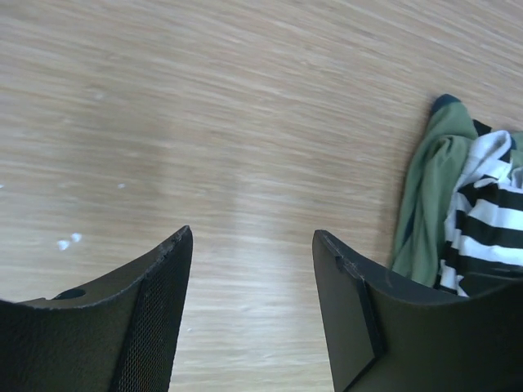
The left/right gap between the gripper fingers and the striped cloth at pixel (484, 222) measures 8 inches right.
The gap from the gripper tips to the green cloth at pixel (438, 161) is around 10 inches.
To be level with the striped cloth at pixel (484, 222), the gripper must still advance 4 inches.
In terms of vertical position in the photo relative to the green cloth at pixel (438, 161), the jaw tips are further down.
